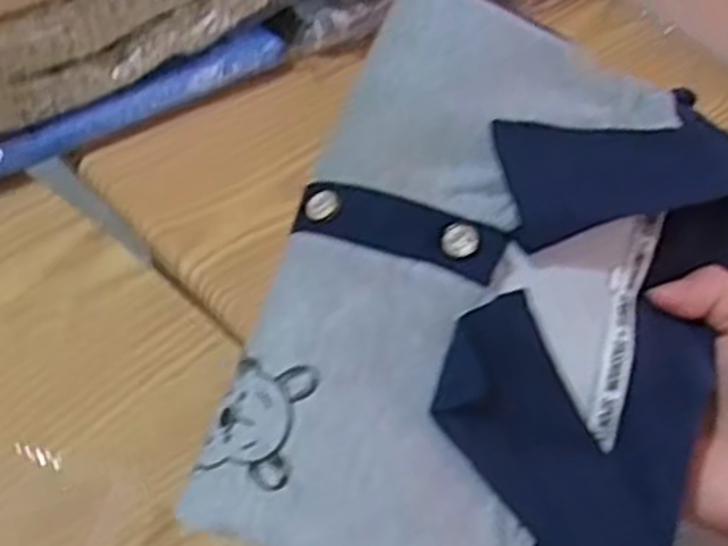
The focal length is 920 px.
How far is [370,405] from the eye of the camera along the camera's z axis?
32.2cm

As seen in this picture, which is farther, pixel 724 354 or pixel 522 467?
pixel 724 354

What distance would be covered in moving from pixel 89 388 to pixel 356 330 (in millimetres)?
188

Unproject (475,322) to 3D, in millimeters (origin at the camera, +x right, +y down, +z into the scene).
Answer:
(39, 18, 324)

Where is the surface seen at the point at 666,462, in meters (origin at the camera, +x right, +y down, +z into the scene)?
(0.109, 0.068, 0.330)

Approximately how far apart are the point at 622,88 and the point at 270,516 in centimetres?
21.1

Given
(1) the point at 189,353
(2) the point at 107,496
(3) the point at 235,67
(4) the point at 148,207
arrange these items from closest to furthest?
1. (2) the point at 107,496
2. (1) the point at 189,353
3. (4) the point at 148,207
4. (3) the point at 235,67

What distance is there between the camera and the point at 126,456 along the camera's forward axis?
424 mm

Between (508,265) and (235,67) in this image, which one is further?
(235,67)

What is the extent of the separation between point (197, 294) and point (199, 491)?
0.649 feet

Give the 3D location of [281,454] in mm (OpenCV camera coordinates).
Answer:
(-29, 64, 316)

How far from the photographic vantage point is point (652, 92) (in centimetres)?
36.6

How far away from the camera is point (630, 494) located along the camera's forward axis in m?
0.324

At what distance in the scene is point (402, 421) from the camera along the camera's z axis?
0.323 meters

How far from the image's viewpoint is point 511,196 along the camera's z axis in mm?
338

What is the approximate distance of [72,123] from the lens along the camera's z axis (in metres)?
0.557

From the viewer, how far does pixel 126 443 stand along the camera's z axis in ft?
1.412

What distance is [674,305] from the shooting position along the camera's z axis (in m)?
0.365

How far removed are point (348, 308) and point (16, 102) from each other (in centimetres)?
30.1

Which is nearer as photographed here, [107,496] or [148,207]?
[107,496]

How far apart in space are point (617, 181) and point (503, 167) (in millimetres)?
49

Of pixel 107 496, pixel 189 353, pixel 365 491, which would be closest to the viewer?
pixel 365 491

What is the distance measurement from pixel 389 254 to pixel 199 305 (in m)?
0.192
